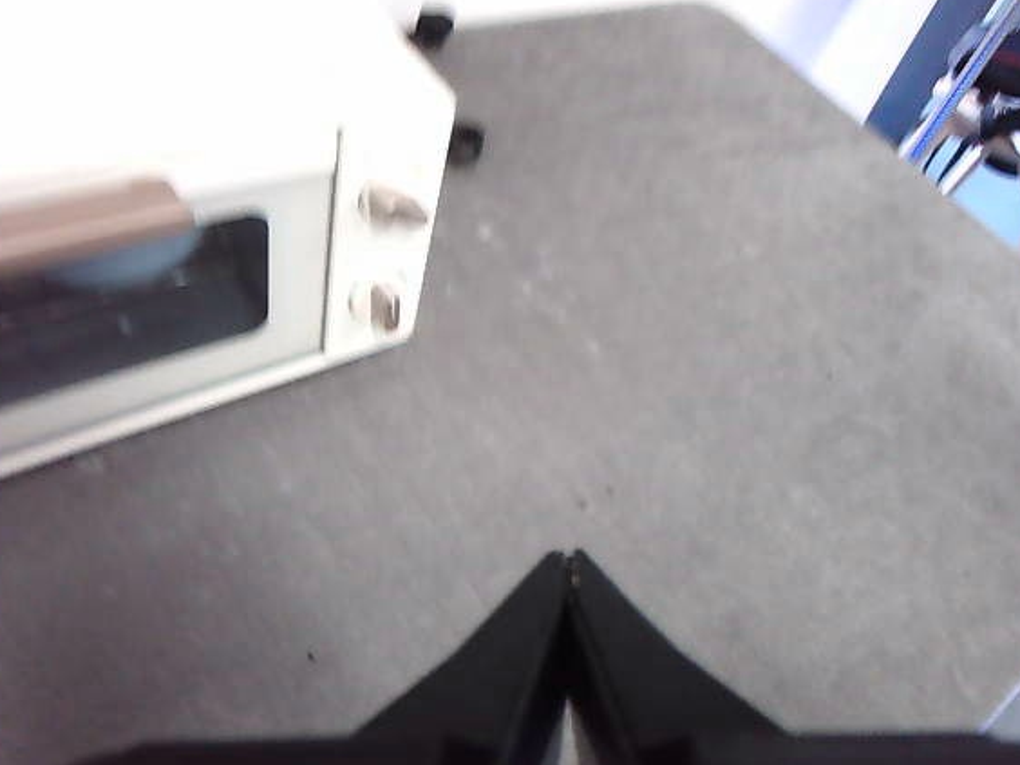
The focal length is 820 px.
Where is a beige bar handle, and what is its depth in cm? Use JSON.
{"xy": [22, 237], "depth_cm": 30.6}
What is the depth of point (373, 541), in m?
0.475
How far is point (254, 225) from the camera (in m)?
0.392
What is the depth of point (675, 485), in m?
0.560
